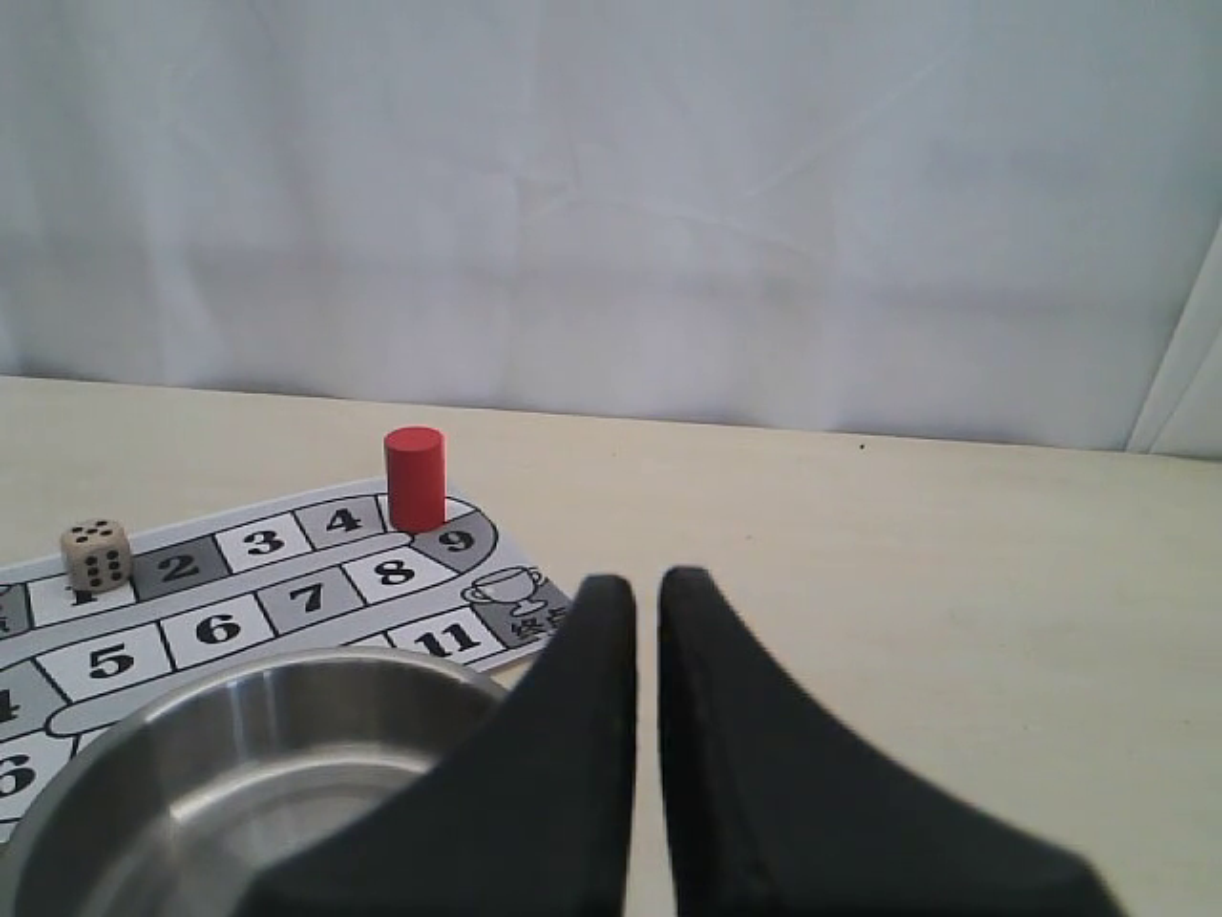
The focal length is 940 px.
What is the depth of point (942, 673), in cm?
46.6
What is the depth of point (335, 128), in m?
0.649
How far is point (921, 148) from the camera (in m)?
0.631
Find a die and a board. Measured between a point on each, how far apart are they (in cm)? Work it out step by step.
Die: pixel (96, 545), depth ≈ 48.3 cm
Board: pixel (302, 572), depth ≈ 51.9 cm
Difference in the image plane ≈ 9.4 cm
Depth difference = 51.9 − 48.3 = 3.6 cm
Total distance = √(difference in the image plane² + depth difference²) = √(9.4² + 3.6²) = 10.1 cm
